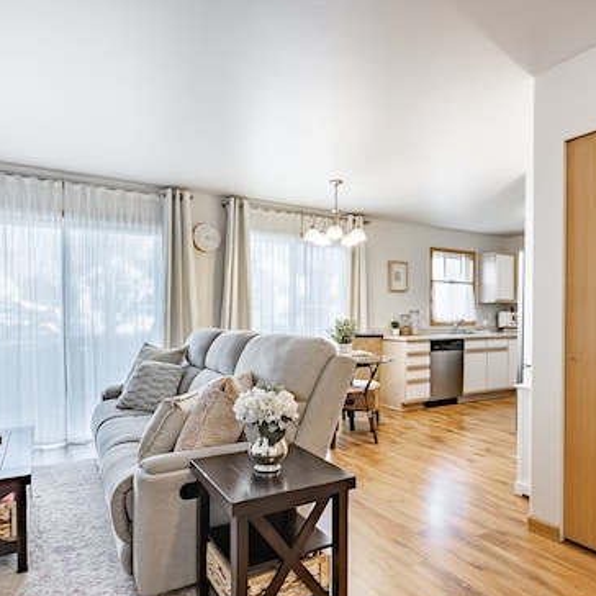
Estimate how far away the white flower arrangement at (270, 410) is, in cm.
164.0
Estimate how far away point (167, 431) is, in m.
2.002
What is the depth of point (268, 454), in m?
1.645
